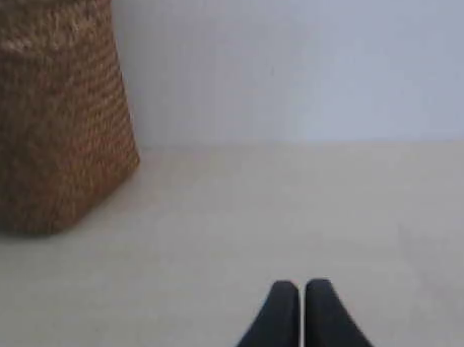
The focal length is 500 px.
Prompt: Is the basket located at (47, 101) left or right of the gripper, and by how much?
Response: left by 9 in

Prompt: how far ahead of the gripper tips is the basket located at (47, 101) along its axis
Response: 14 in

